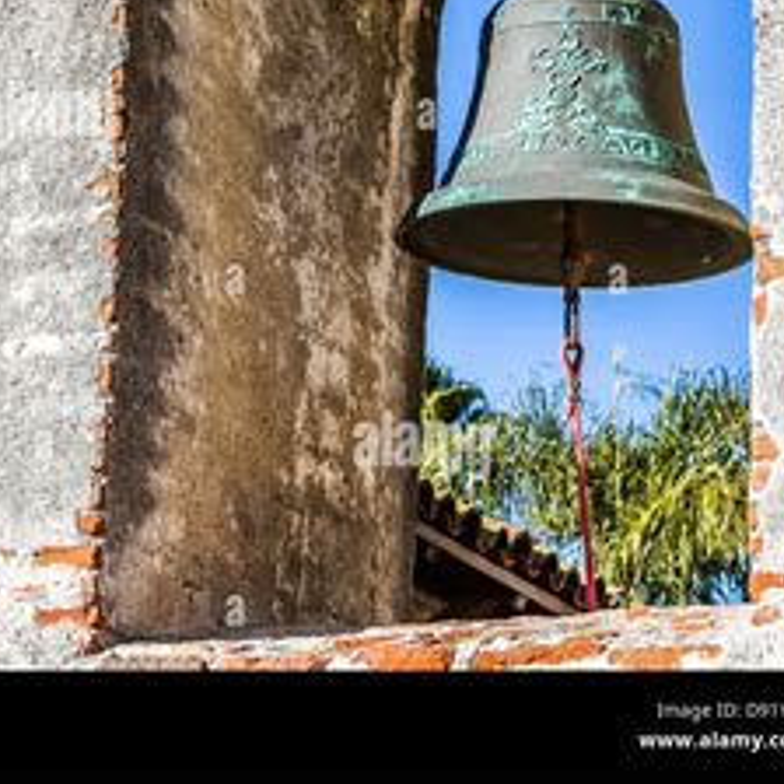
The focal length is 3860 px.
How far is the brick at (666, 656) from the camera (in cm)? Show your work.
Edge pixels: (611, 659), (719, 654)
Actual span ~ 14.3 cm
Apparent span = sqrt((719 - 611)**2 + (659 - 654)**2) = 108 px
Depth = focal length * actual span / apparent span = 3860 * 14.3 / 108 = 511.1 cm
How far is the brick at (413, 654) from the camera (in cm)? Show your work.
Edge pixels: (364, 655), (452, 657)
Actual span ~ 12.2 cm
Apparent span = sqrt((452 - 364)**2 + (657 - 655)**2) = 88 px
Depth = focal length * actual span / apparent span = 3860 * 12.2 / 88 = 535.1 cm
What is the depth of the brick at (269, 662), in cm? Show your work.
Edge pixels: (212, 663), (328, 662)
Actual span ~ 16.3 cm
Apparent span = sqrt((328 - 212)**2 + (663 - 662)**2) = 116 px
Depth = focal length * actual span / apparent span = 3860 * 16.3 / 116 = 542.4 cm
